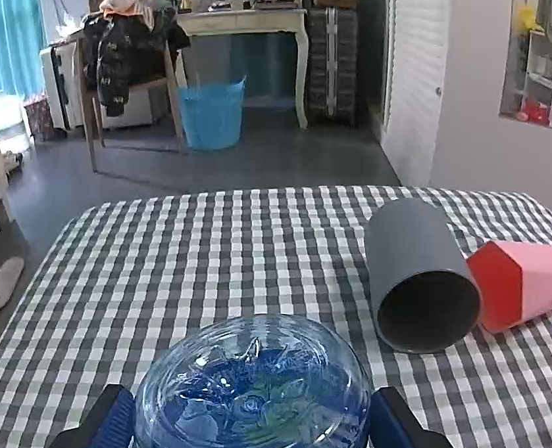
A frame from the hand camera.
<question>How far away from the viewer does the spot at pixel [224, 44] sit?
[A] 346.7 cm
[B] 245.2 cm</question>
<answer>[B] 245.2 cm</answer>
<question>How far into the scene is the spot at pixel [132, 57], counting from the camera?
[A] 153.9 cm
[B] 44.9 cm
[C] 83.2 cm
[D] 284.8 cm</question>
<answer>[A] 153.9 cm</answer>
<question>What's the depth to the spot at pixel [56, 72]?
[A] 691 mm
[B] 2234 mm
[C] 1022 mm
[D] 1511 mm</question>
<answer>[B] 2234 mm</answer>
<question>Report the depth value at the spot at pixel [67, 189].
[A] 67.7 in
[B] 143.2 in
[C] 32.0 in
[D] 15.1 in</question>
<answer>[A] 67.7 in</answer>
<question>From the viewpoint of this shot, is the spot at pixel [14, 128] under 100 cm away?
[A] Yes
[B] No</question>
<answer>[B] No</answer>
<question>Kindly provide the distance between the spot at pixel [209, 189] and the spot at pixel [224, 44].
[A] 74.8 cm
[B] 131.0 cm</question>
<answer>[B] 131.0 cm</answer>
